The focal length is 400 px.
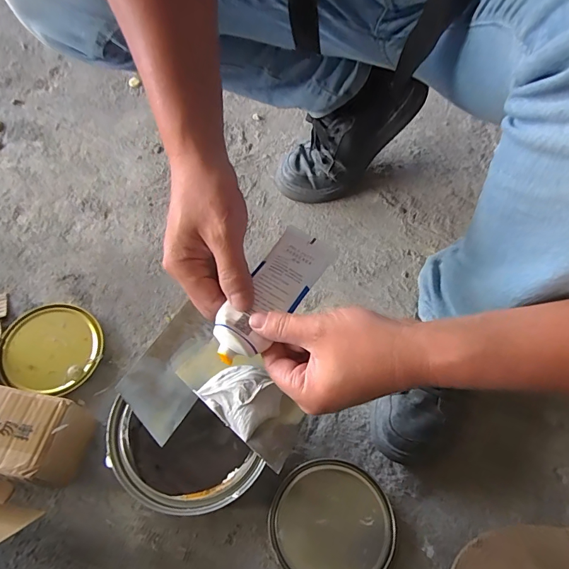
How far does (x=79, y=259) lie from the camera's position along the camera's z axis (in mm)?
657

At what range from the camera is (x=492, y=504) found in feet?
1.580

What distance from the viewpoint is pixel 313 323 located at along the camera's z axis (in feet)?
0.914

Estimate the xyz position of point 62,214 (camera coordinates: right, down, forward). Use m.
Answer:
(-0.388, -0.118, 0.710)

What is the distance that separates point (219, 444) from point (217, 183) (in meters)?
0.357

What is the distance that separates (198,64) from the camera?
33.1 cm

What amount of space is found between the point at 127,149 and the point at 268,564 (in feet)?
2.410

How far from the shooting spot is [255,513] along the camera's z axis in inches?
18.67

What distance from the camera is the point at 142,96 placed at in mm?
866

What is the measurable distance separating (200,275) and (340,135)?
16.61 inches

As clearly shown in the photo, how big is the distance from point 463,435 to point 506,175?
404 millimetres

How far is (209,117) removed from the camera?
0.336 metres

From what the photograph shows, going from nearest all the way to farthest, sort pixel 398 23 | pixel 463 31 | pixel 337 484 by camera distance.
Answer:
pixel 463 31, pixel 398 23, pixel 337 484

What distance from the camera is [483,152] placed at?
0.784 m

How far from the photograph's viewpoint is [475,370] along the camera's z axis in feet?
0.793

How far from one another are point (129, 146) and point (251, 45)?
0.356 meters

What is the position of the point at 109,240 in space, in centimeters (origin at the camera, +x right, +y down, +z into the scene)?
(-29.3, -7.0, 67.7)

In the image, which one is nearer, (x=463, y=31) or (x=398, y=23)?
(x=463, y=31)

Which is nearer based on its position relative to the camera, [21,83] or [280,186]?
[280,186]

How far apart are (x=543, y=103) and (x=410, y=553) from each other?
18.87 inches

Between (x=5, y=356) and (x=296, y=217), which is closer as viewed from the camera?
(x=5, y=356)

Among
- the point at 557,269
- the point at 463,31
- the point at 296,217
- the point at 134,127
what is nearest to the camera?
the point at 557,269

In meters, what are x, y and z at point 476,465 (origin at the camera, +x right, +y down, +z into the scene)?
(0.257, 0.244, 0.510)
